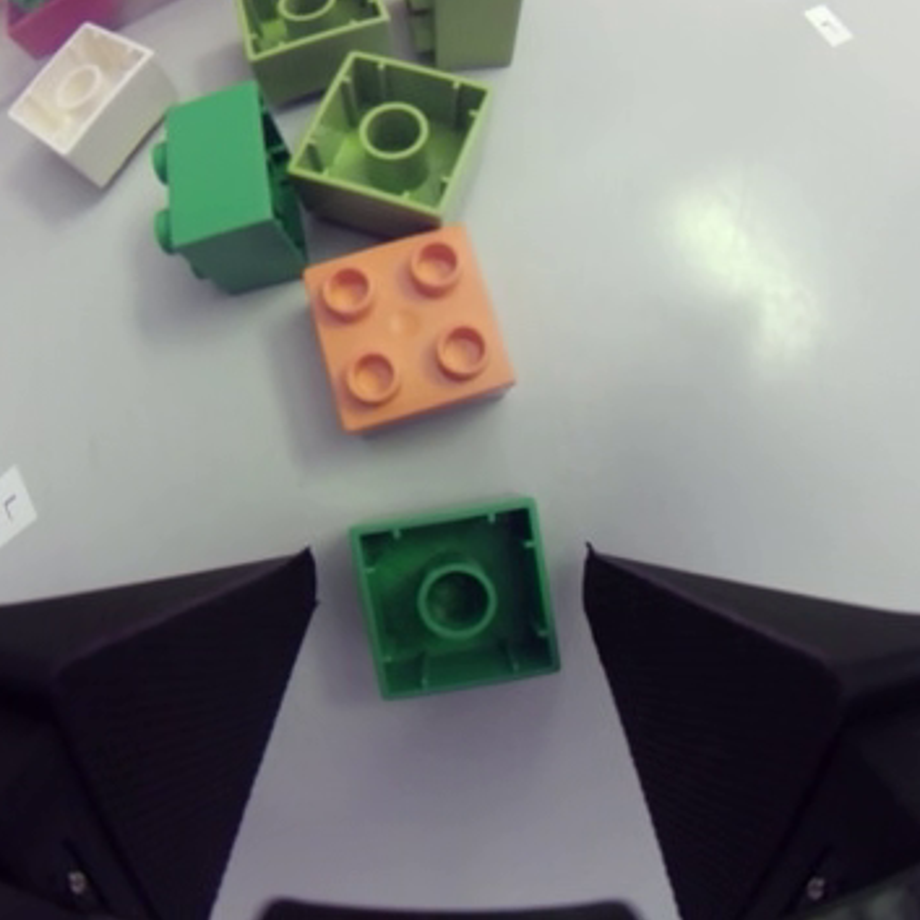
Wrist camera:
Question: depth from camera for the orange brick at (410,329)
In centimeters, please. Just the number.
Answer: 10.3

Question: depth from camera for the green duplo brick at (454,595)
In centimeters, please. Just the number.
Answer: 10.6

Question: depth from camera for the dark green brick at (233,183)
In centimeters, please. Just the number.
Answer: 9.3

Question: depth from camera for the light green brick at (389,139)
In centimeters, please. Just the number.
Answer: 11.4

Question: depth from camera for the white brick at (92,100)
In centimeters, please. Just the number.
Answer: 10.6

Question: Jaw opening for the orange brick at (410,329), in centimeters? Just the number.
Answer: 3.2

